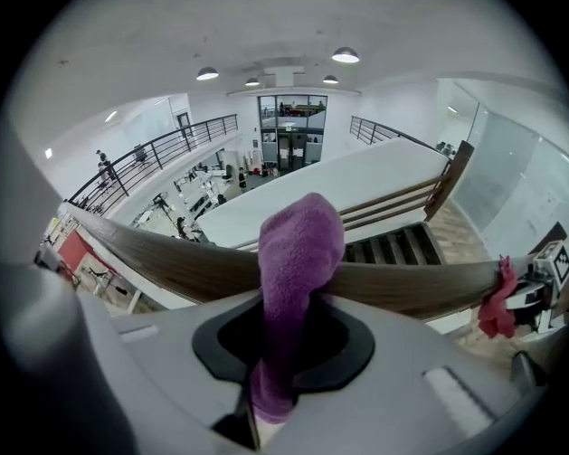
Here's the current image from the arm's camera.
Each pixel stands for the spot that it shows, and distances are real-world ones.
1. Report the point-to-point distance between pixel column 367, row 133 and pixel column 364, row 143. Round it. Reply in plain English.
Close to 0.4 meters.
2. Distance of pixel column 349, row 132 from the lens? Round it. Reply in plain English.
Maybe 5.2 meters.
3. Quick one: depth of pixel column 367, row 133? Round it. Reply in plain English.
That's 3.5 meters.
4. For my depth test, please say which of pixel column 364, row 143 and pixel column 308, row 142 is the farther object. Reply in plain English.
Pixel column 308, row 142, it's more distant.
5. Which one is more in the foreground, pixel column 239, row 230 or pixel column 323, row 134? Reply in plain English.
Pixel column 239, row 230 is closest.
